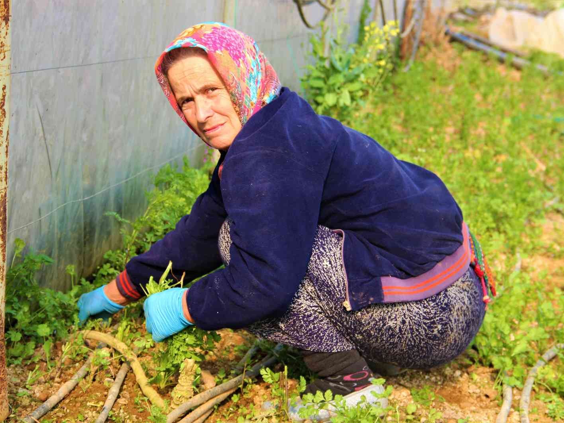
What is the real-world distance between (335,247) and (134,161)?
4.61 ft

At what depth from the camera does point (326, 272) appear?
207 cm

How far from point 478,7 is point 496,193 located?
33.8 feet

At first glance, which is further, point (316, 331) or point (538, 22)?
point (538, 22)

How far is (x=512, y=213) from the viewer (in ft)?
13.5

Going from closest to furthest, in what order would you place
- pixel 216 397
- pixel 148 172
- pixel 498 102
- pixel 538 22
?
1. pixel 216 397
2. pixel 148 172
3. pixel 498 102
4. pixel 538 22

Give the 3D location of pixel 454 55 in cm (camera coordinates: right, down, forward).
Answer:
(246, -223, 958)

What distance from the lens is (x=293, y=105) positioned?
197 cm

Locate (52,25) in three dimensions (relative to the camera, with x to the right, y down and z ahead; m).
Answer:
(-0.79, -0.64, 2.29)

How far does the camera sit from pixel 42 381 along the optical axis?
2.33 meters

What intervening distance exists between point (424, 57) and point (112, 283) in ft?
25.2

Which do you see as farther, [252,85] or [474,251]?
[474,251]

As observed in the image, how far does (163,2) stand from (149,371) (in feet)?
5.54

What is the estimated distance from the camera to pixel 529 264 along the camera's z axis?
3903 mm

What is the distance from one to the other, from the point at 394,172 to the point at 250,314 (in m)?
0.65

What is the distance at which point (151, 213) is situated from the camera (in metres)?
2.91

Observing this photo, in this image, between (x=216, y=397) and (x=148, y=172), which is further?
(x=148, y=172)

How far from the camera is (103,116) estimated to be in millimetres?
2768

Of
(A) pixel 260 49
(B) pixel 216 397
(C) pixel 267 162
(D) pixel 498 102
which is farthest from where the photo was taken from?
(D) pixel 498 102

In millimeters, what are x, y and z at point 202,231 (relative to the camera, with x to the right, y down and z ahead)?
(-279, 70, 2341)

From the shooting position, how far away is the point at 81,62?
2516mm

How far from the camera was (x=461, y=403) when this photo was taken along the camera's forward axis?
2.59m

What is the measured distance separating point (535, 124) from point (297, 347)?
505 centimetres
